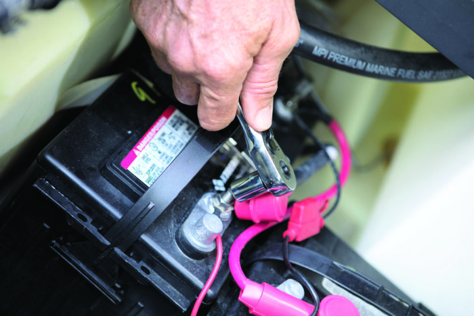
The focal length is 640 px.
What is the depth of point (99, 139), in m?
0.501
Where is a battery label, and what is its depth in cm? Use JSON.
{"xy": [160, 145], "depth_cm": 50.9}
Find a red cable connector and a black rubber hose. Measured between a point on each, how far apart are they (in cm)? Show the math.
Red cable connector: at (263, 208), depth: about 50.3 cm
Black rubber hose: at (373, 58), depth: about 54.1 cm
Gap in the image plane: about 15.6 cm
Depth gap = 54.1 - 50.3 = 3.8 cm
Total distance = sqrt(gap in the image plane^2 + depth gap^2) = sqrt(15.6^2 + 3.8^2) = 16.1 cm
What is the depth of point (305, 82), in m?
0.685
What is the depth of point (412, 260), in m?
0.566
